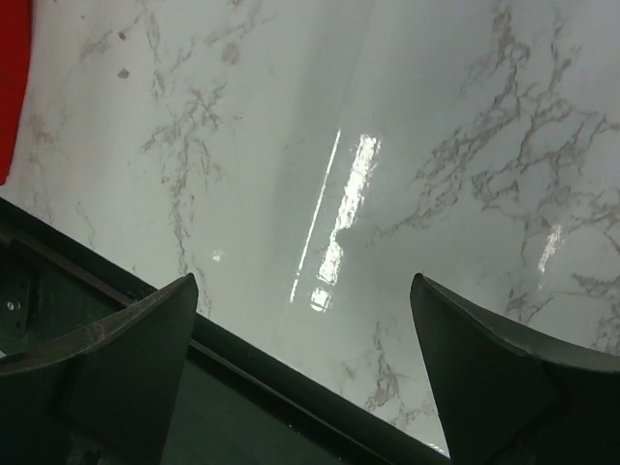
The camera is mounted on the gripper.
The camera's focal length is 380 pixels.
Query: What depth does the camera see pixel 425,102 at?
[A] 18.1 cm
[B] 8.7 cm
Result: A
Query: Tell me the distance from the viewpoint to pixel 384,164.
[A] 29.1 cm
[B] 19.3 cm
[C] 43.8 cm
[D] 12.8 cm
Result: B
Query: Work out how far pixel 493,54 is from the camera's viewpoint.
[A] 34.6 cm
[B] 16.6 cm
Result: B
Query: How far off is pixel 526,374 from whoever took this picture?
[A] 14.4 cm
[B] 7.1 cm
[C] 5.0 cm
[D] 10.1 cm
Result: B
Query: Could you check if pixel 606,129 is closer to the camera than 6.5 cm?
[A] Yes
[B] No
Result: B
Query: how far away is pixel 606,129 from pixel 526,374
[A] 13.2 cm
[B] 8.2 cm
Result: A
